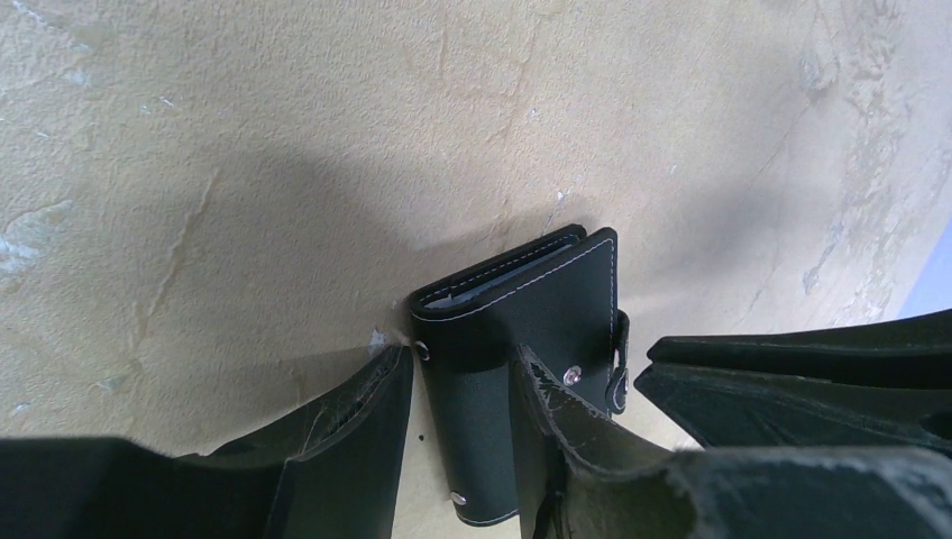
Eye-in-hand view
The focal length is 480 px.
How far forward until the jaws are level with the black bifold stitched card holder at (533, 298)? 1.5 cm
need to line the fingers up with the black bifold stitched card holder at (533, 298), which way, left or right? right
